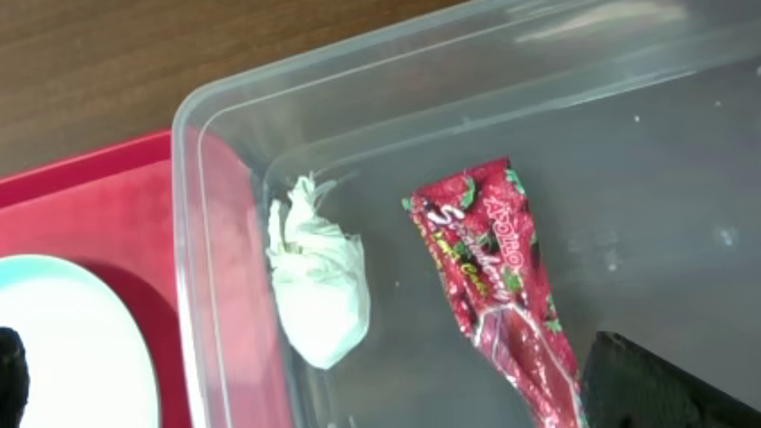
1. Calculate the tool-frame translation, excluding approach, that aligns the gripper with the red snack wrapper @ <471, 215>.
8.0 centimetres right and 7.6 centimetres down
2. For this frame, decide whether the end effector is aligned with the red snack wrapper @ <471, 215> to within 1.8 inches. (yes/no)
No
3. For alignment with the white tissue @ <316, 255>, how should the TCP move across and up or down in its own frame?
0.4 centimetres right and 9.0 centimetres down
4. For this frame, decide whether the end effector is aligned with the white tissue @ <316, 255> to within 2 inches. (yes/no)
No
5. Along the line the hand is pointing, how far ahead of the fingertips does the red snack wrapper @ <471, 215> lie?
17.0 centimetres
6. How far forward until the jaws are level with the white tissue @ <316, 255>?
15.6 centimetres
